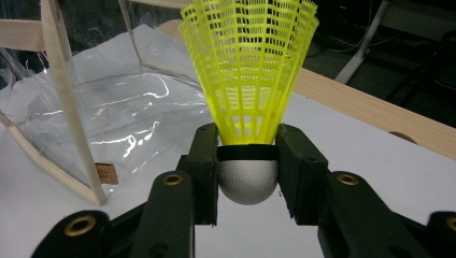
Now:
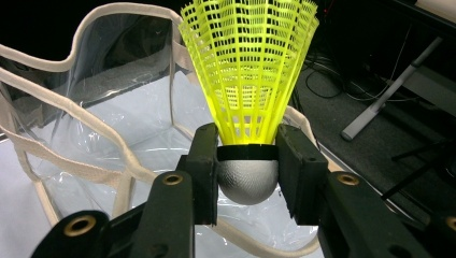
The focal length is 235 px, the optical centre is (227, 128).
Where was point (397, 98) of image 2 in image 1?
[379, 40]
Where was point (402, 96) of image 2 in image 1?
[384, 38]
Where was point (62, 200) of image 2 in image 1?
[40, 137]
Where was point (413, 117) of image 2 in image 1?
[400, 56]
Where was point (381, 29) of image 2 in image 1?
out of view
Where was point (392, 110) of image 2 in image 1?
[377, 54]
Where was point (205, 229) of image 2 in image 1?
[184, 135]
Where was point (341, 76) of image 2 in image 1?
[320, 34]
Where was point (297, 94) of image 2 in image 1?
hidden
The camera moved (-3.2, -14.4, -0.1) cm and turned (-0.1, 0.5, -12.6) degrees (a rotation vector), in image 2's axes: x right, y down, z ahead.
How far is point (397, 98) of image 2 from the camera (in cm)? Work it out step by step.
Match in image 1: (379, 40)
Lens distortion: small
With the camera's turn undone = (379, 40) rotated by (0.1, -0.5, 12.6) degrees = (392, 75)
Shift in y = 75 - 98 = -23 px
Pixels from centre = 75 - 128 = -53 px
Depth = (focal length * move down - pixels from centre * move ahead) / shift = (235 * (-14.4) - (-53) * (-0.1)) / (-23) = (-3384 - 5.3) / (-23) = -3389.3 / (-23) = 147.4 cm
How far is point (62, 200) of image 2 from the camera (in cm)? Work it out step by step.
Match in image 1: (40, 137)
Lens distortion: small
With the camera's turn undone = (40, 137) rotated by (0.1, -0.5, 12.6) degrees = (39, 95)
Shift in y = 95 - 200 = -105 px
Pixels from centre = 95 - 128 = -33 px
Depth = (focal length * move down - pixels from centre * move ahead) / shift = (235 * (-14.4) - (-33) * (-0.1)) / (-105) = (-3384 - 3.3) / (-105) = -3387.3 / (-105) = 32.3 cm
